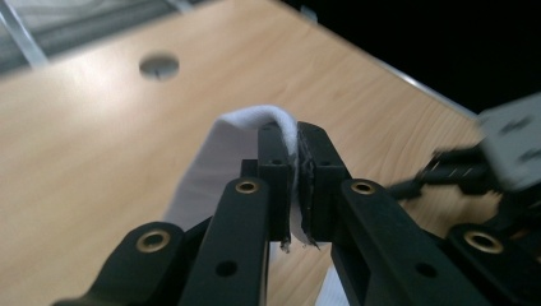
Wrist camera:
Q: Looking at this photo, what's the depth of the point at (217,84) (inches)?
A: It's about 13.8 in away.
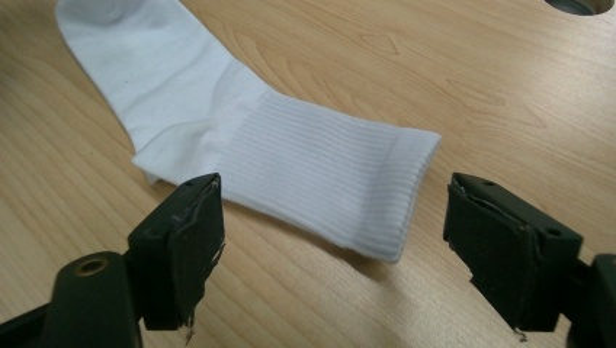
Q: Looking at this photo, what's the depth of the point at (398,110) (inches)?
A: It's about 7.5 in away.
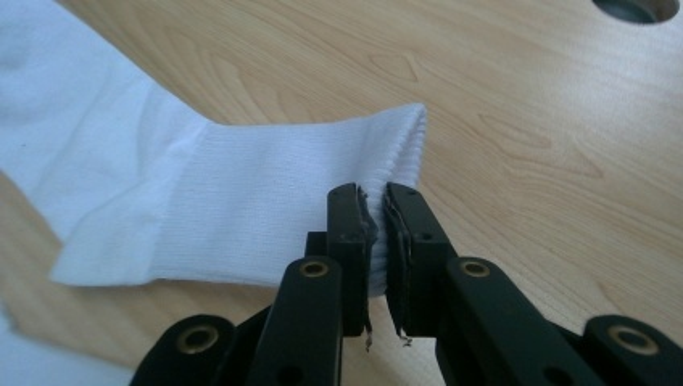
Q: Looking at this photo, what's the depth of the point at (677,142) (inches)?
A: It's about 6.6 in away.
